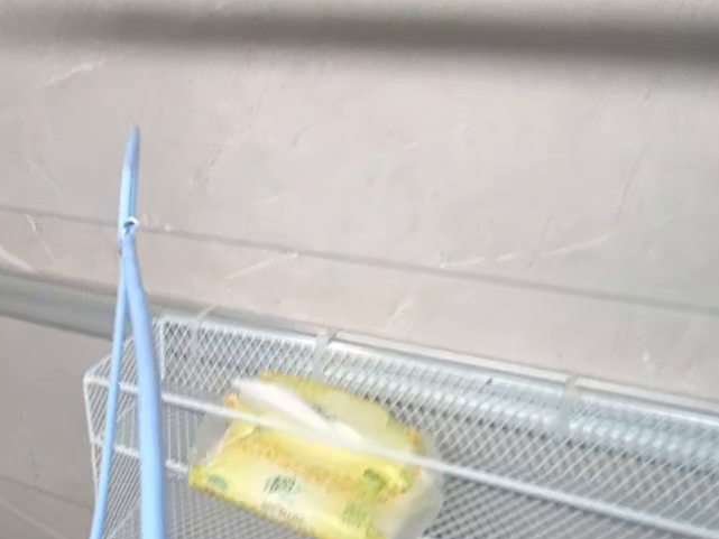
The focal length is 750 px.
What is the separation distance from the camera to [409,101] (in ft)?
1.65

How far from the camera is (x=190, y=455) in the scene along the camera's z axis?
447mm

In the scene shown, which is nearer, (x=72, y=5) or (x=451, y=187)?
(x=451, y=187)

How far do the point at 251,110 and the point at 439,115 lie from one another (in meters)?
0.12

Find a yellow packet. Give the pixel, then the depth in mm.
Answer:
(317, 471), 420 mm

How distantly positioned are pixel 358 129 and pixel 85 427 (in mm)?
331

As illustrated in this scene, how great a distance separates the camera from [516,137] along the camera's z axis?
0.49 metres

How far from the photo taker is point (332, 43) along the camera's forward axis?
508 mm

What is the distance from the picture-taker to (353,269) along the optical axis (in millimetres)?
535

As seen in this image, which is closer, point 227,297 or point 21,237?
point 227,297

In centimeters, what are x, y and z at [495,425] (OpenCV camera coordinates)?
(8.1, 9.5, 51.0)

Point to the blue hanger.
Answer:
(154, 475)

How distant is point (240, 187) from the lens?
0.54 meters

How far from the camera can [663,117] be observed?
473mm

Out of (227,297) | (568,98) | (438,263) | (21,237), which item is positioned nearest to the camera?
(568,98)

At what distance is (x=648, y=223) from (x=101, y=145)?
36.9 centimetres

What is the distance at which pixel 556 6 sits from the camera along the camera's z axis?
47.4 cm

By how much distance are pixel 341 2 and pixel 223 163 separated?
123 mm

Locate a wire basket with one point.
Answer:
(644, 527)

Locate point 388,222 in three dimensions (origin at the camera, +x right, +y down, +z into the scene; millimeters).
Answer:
(13, -26, 522)
